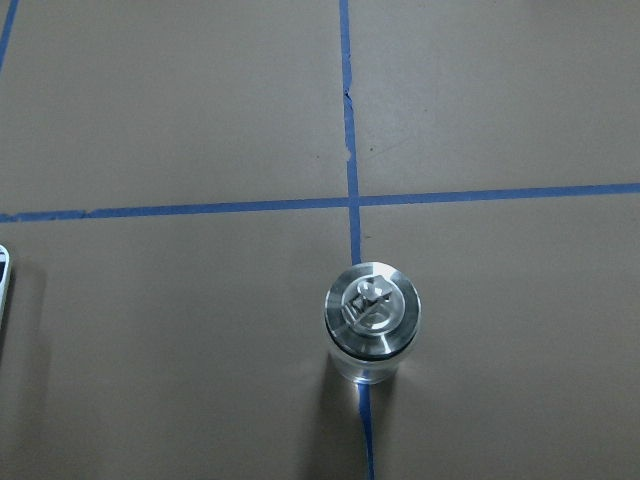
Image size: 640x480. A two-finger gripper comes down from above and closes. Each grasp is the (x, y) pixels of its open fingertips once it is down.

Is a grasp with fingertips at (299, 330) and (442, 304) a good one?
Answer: Yes

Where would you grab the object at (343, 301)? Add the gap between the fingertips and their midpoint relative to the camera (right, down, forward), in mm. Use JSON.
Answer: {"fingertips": [[309, 295], [436, 336]], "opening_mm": 76, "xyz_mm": [29, 45, 268]}

